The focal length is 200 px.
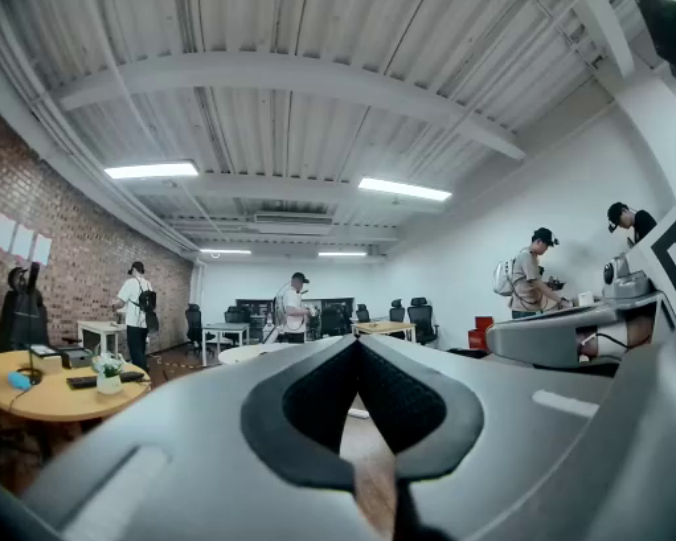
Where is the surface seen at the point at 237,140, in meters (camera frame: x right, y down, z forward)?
(-1.250, -1.504, 1.978)

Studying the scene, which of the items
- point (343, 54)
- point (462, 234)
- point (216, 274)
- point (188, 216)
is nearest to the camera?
point (343, 54)

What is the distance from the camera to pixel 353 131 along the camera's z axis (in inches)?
75.83

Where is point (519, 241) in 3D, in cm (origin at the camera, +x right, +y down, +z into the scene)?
(246.5, -31.8, 208.1)

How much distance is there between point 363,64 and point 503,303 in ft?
11.305

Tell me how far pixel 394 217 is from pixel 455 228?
1541 mm

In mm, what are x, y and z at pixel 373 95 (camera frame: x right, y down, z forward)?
(258, -1375, 1202)

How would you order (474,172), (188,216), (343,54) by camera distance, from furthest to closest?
(188,216) > (474,172) > (343,54)

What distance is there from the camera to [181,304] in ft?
15.975

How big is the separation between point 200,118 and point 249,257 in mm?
4249

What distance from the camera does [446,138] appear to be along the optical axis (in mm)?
1857

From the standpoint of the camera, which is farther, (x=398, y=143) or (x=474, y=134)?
(x=398, y=143)

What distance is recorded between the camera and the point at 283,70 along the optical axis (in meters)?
1.008

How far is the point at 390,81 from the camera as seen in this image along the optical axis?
1198mm

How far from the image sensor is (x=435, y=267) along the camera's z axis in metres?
3.869

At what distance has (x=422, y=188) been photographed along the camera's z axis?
6.713 feet

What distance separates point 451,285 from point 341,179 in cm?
278.1

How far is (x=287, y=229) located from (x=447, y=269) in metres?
3.286

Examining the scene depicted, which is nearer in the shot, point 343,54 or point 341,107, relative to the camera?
point 343,54

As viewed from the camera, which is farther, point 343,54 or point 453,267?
point 453,267

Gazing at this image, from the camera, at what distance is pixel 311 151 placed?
225.3cm

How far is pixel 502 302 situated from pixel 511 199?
5.029 feet

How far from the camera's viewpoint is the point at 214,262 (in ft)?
18.314
